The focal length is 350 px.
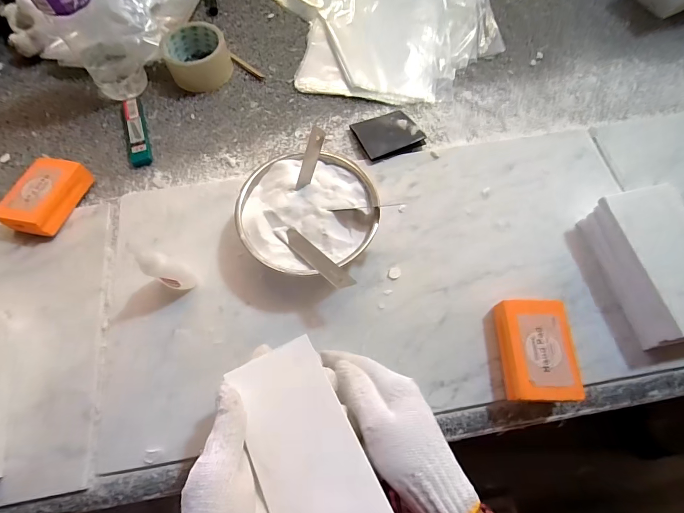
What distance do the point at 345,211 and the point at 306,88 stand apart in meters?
0.247

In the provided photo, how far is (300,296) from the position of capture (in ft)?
1.253

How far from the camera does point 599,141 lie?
473 millimetres

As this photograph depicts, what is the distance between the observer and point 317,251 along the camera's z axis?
354 mm

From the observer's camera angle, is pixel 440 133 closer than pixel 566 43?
Yes

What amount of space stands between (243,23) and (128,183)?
1.099 feet

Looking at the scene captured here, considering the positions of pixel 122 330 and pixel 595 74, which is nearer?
pixel 122 330

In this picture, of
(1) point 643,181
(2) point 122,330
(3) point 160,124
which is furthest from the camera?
(3) point 160,124

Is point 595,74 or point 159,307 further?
point 595,74

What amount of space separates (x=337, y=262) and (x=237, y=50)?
418 mm

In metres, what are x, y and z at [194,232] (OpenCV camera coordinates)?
(-0.174, -0.028, 0.416)

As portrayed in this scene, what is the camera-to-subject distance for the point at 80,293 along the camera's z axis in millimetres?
387

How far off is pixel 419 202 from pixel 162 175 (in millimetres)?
334

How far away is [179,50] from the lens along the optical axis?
52.8 centimetres

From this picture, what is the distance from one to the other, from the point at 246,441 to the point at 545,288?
33.2 centimetres

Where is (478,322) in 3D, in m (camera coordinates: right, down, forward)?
(0.144, 0.070, 0.370)

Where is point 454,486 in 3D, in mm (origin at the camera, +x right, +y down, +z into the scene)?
(78, 160, 245)

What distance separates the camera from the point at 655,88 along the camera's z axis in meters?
0.519

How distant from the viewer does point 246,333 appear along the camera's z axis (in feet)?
1.209

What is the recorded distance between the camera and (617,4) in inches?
23.93

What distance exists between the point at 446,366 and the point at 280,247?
206 mm

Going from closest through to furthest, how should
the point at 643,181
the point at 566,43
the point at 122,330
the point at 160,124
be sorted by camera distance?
the point at 122,330
the point at 643,181
the point at 160,124
the point at 566,43

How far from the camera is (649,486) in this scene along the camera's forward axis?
3.662ft
